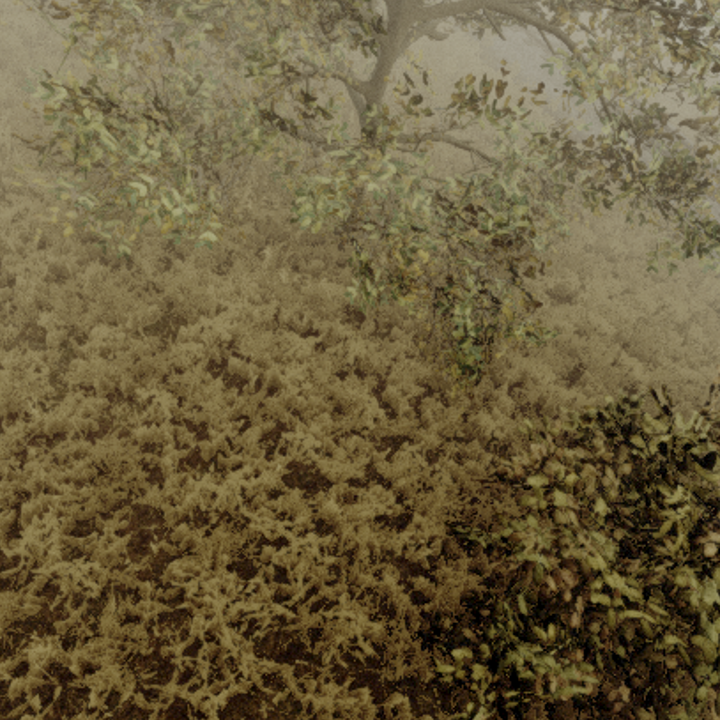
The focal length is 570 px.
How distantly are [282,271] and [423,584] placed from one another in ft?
15.9

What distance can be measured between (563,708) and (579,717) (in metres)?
0.38

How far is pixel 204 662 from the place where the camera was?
5.69 m

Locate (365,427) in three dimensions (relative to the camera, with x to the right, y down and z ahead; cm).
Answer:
(13, 89, 809)

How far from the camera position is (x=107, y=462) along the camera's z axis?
22.0 feet

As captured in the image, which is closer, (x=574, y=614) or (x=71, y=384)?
(x=574, y=614)

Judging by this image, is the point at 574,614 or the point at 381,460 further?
the point at 381,460

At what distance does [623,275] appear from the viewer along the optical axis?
11.3 meters

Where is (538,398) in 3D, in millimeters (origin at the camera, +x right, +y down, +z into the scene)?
(2947, 612, 9043)

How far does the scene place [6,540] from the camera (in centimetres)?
631

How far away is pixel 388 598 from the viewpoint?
6.68 meters

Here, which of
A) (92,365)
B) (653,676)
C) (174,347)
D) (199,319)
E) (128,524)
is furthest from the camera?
(199,319)

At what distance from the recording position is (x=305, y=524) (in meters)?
6.98

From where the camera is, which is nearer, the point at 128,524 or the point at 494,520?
the point at 128,524

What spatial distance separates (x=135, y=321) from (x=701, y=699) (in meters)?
7.29

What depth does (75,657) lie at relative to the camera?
5.57 metres

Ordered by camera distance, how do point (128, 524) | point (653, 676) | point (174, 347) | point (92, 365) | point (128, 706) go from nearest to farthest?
point (653, 676) < point (128, 706) < point (128, 524) < point (92, 365) < point (174, 347)

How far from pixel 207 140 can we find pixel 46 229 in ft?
8.49

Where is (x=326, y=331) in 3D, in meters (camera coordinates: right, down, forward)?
(-0.43, -0.45, 8.28)

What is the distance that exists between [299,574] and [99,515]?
223cm

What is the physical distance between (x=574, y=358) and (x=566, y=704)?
539 cm

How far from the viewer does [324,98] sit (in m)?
12.2

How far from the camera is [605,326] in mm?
9907
